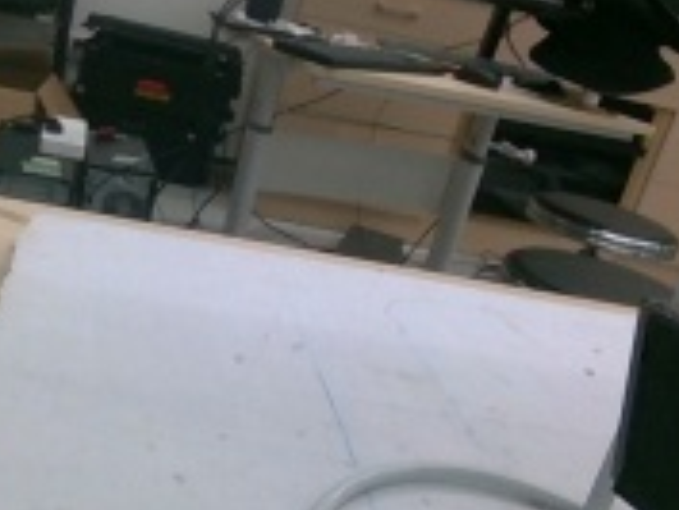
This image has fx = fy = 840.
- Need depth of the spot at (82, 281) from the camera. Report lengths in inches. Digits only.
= 14.6
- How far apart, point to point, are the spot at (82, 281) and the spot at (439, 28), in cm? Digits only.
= 255.0
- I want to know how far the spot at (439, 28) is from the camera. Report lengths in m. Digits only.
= 2.776
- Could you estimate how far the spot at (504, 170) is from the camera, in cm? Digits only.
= 294.8
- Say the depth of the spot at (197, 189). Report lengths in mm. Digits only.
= 2883
